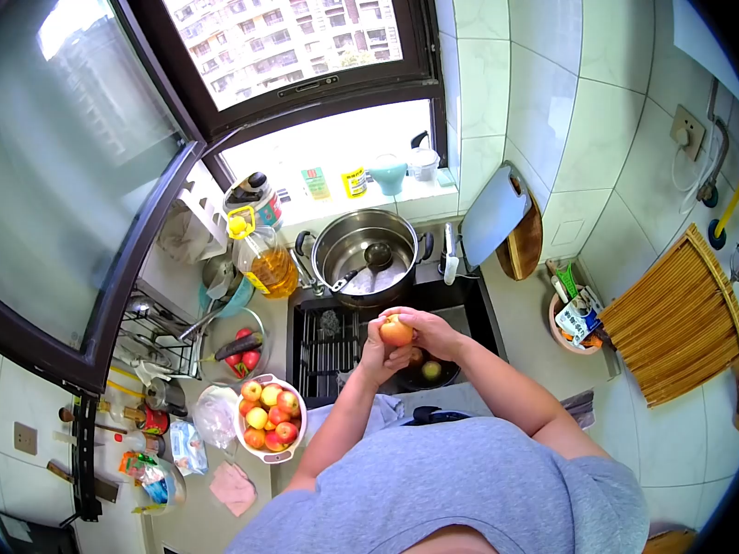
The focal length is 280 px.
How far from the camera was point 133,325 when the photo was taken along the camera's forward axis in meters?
0.826

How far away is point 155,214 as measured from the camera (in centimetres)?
48.9

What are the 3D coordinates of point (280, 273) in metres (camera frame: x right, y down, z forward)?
(-0.302, -0.010, 0.933)

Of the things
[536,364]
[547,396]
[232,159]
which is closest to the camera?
[547,396]

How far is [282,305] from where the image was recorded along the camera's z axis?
37.31 inches

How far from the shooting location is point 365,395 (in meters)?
0.472

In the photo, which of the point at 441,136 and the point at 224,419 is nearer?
the point at 224,419

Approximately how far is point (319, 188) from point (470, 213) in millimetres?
518

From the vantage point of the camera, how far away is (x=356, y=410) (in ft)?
1.504

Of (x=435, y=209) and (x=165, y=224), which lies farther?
(x=435, y=209)

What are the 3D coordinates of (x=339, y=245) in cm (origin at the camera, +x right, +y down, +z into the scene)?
(-9.5, -10.1, 91.1)

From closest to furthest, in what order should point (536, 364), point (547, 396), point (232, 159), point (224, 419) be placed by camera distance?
point (547, 396) → point (224, 419) → point (536, 364) → point (232, 159)

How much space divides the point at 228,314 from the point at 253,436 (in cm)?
41.9

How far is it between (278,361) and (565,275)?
0.944m

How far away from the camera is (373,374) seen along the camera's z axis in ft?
1.599

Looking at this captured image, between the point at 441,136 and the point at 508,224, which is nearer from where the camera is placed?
the point at 508,224

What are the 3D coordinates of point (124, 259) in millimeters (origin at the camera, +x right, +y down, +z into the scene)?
(-482, -34, 406)

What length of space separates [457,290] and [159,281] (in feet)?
3.522

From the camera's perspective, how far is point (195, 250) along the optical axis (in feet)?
2.493

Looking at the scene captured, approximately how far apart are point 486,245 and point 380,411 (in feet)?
1.853

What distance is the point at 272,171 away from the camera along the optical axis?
32.54 inches

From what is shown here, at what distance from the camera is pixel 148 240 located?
46.5 cm

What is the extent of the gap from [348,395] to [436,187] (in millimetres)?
719
